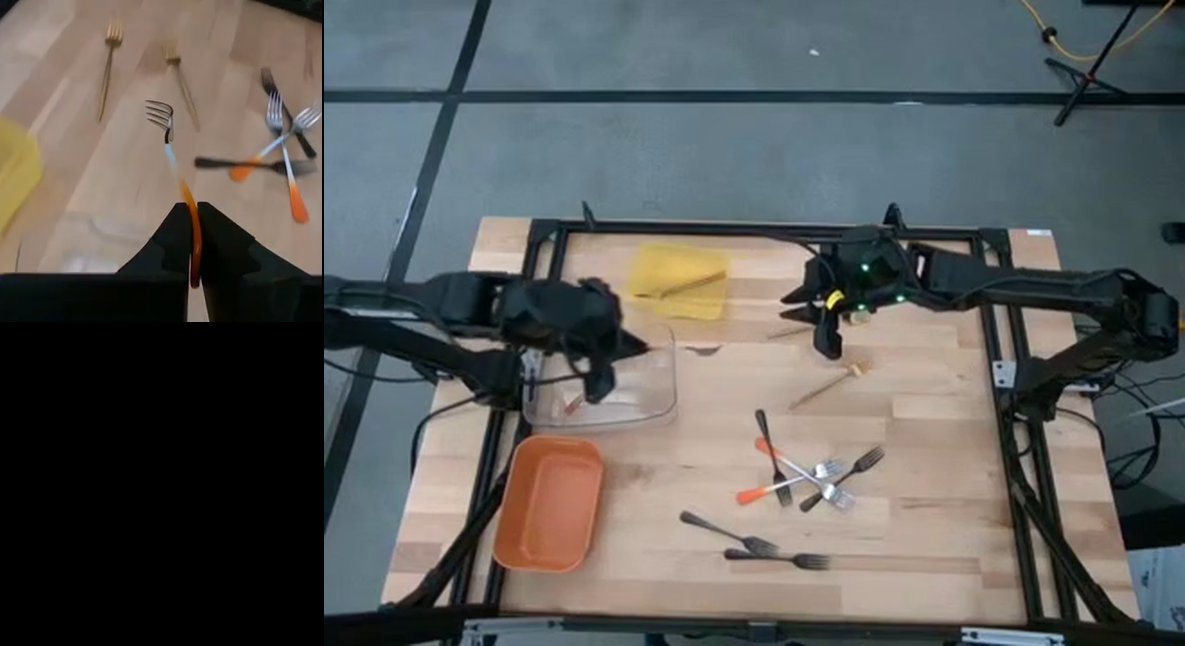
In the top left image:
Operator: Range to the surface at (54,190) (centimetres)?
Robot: I'd say 35.6 centimetres.
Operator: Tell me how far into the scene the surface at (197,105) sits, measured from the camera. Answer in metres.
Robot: I'd estimate 0.453 metres.
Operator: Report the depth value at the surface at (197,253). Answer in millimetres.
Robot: That's 89 millimetres.
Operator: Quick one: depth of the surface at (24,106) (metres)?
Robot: Roughly 0.408 metres from the viewpoint.
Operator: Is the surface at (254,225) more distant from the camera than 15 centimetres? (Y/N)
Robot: Y
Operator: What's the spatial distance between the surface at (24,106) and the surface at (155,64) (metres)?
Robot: roughly 0.213 metres
